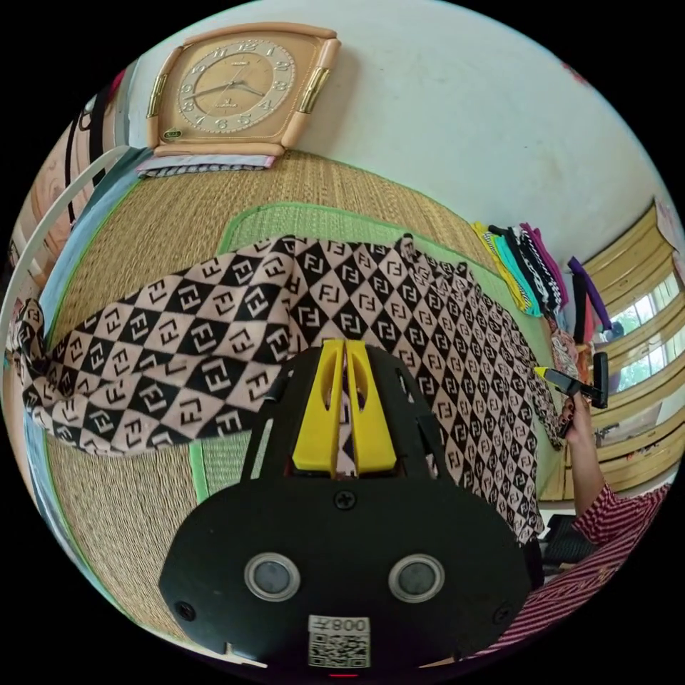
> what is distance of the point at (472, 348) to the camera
316 mm
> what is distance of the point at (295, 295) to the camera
200 mm
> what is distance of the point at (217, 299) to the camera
176 mm
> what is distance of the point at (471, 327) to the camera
336 mm
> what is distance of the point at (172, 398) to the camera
128 mm
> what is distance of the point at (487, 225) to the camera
639 mm
